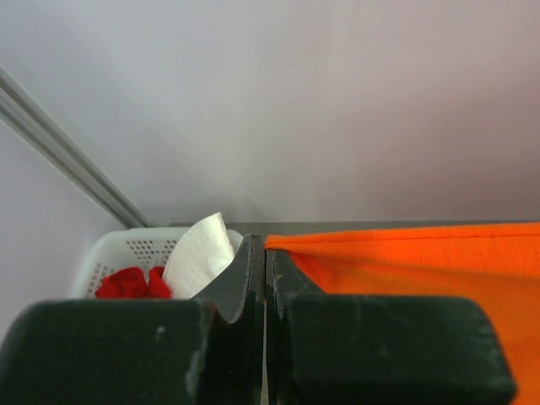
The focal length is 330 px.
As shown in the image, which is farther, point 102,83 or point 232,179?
point 232,179

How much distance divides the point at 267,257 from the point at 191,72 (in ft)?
0.93

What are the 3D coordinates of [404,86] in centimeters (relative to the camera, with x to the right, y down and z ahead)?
(13.6, -12.0, 33.5)

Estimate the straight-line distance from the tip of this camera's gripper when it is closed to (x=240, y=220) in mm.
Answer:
470

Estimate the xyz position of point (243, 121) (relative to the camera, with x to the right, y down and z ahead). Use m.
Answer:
(-0.033, -0.099, 0.394)

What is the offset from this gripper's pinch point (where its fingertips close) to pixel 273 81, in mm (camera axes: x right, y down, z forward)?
(6, -145, 192)

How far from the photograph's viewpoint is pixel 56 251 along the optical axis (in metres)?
0.46

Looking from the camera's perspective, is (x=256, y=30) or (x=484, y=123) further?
(x=484, y=123)

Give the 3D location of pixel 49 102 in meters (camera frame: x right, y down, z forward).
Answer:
(-0.262, -0.120, 0.387)

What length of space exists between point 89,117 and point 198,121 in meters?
0.14

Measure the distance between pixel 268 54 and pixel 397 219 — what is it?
383mm

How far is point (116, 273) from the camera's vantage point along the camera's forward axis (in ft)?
1.69

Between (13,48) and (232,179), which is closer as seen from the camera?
(13,48)

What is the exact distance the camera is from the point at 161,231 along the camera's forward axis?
519 mm

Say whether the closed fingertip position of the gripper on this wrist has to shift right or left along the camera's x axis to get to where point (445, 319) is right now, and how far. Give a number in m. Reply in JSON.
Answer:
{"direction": "right", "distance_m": 0.021}

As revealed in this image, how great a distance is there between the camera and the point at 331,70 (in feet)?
1.07

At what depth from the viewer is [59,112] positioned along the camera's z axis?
401 millimetres

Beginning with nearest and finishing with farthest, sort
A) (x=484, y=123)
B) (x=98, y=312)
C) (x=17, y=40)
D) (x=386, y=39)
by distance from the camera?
(x=98, y=312) < (x=386, y=39) < (x=17, y=40) < (x=484, y=123)

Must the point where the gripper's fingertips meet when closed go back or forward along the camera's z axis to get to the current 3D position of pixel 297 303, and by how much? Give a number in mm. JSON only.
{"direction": "back", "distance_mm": 115}

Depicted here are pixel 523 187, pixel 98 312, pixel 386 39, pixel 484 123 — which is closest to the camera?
pixel 98 312

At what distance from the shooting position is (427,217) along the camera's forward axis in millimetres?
564

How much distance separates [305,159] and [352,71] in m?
0.14

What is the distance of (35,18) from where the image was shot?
0.30 meters

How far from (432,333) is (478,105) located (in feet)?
1.30

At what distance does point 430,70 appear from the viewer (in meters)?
0.32

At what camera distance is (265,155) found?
44.7 cm

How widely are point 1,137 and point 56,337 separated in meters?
0.47
